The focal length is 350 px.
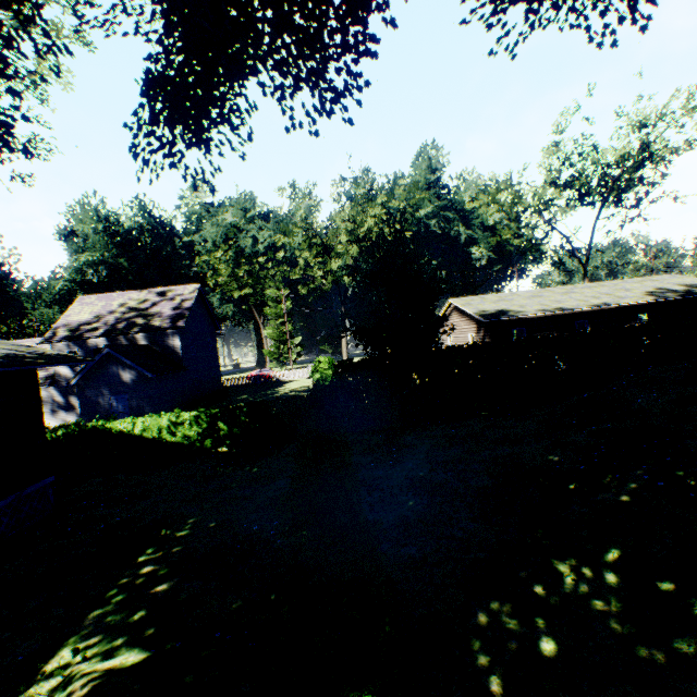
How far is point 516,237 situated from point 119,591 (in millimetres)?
88073

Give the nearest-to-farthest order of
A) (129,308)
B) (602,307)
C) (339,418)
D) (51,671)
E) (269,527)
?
(51,671) → (269,527) → (339,418) → (602,307) → (129,308)

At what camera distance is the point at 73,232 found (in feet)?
204

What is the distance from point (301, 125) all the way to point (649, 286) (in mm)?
32240

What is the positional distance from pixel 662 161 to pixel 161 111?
1814 inches

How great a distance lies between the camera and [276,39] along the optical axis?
921 cm

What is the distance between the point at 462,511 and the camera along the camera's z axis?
7.73 meters

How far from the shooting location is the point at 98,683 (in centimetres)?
412

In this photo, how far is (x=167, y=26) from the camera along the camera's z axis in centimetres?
1051

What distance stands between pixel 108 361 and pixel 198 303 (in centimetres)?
1208

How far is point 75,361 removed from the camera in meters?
10.4

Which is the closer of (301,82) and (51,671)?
(51,671)

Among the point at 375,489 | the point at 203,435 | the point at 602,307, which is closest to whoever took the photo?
the point at 375,489

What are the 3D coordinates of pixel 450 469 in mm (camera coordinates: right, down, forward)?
(2913, 3473, 9969)

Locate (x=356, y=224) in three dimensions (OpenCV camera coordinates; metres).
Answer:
(0.85, -12.88, 36.31)

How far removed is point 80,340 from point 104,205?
39.1 metres

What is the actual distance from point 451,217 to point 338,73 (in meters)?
60.2

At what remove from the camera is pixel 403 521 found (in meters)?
7.68

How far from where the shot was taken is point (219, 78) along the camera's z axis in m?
10.4

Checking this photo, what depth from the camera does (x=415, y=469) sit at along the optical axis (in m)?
10.5

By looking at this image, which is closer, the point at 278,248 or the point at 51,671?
the point at 51,671

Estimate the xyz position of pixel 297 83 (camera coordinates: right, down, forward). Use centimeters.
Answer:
(-153, -803, 1055)

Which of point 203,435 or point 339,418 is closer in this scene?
point 339,418
